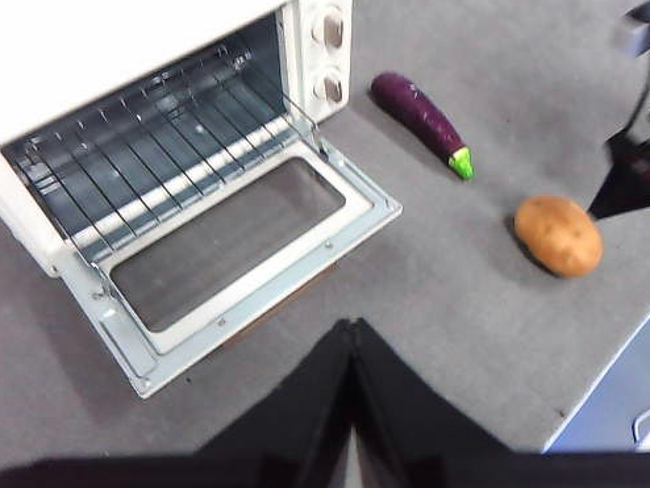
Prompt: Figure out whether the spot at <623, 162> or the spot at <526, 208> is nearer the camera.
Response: spot at <623, 162>

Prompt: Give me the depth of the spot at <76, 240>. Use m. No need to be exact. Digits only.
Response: 0.55

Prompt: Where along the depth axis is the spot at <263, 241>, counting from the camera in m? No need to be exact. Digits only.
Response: 0.62

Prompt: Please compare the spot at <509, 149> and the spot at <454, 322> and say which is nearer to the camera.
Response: spot at <454, 322>

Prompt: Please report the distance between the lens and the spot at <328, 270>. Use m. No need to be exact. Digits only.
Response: 0.60

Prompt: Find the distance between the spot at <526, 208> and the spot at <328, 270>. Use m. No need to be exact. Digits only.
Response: 0.21

